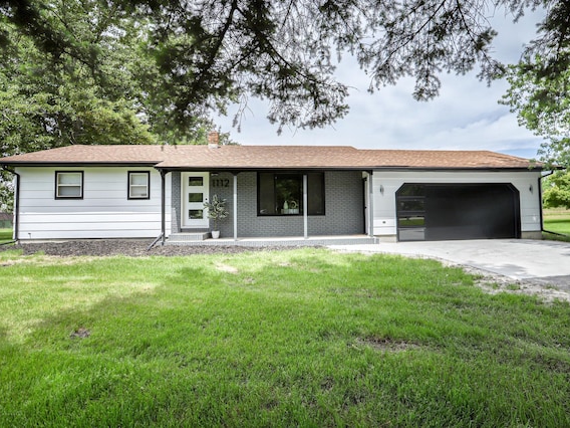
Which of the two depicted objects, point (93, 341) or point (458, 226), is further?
point (458, 226)

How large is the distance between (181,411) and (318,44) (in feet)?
12.1

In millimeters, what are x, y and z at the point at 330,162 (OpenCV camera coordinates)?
(1701, -1919, 10969)

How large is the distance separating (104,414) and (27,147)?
1824cm

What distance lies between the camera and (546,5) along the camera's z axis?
2.85 metres

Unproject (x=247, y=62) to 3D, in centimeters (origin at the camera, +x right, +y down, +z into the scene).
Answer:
(-42, -170, 332)

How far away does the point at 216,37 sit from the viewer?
3.10 m

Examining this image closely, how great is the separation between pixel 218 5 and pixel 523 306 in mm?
4794

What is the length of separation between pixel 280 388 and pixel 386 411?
67 cm

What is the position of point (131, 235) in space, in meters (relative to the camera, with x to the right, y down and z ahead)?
(-5.67, 0.80, 10.94)

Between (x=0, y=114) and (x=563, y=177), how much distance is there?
3371cm

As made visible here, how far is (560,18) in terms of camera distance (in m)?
2.80

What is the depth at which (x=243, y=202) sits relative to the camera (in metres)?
11.0

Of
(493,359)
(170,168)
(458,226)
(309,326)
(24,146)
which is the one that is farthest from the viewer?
(24,146)

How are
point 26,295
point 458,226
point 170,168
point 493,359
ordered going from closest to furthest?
1. point 493,359
2. point 26,295
3. point 170,168
4. point 458,226

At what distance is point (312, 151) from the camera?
511 inches

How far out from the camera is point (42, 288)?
14.6 ft

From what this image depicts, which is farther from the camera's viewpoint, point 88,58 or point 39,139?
point 39,139

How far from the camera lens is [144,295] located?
4067 mm

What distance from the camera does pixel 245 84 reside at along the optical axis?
11.4ft

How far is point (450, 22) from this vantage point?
3240 millimetres

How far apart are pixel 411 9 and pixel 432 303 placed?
341cm

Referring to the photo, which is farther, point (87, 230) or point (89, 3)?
point (87, 230)
